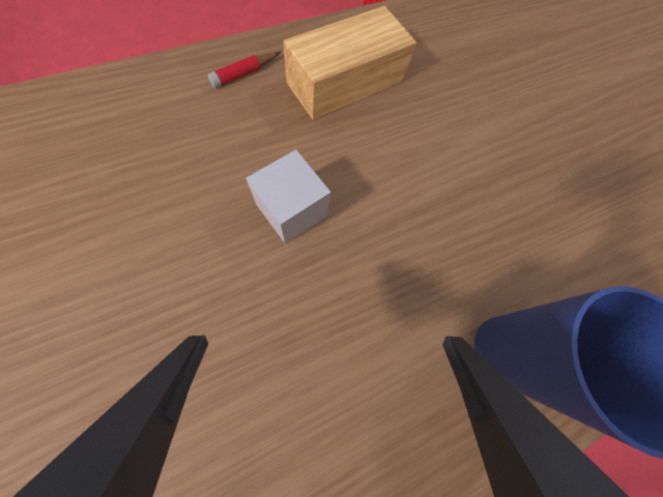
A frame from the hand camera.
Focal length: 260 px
(1) Is the spot at pixel (124, 278) or the cup at (604, 355) the nearer one? Format: JSON
Solution: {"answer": "cup at (604, 355)"}
(2) What is the distance between the marker at (239, 68) and the cup at (604, 355), measured point to point, in centimetres? Format: JSON
Solution: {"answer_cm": 41.7}
(3) Which is the far one, the spot at pixel (603, 390) or the marker at (239, 68)? Format: JSON
Solution: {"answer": "marker at (239, 68)"}
